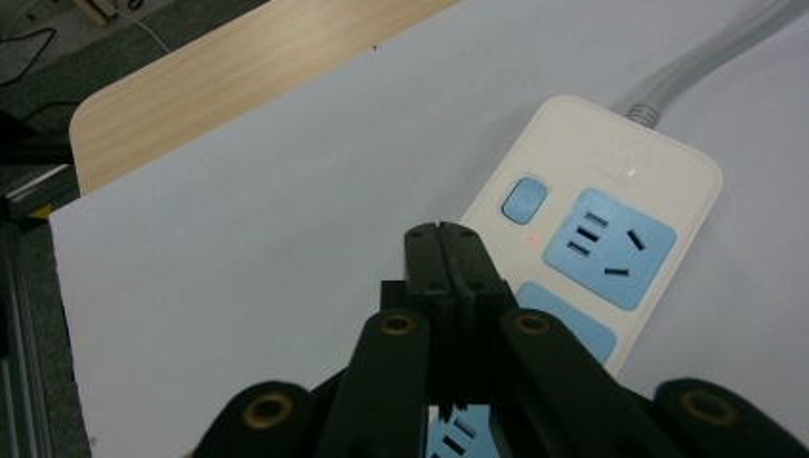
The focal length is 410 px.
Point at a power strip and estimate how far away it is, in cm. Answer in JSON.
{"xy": [588, 210], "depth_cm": 14.8}
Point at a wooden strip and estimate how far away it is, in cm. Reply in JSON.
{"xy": [271, 50], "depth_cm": 27.2}
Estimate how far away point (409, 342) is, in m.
0.067
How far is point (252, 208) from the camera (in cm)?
20.6
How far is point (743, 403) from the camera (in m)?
0.055
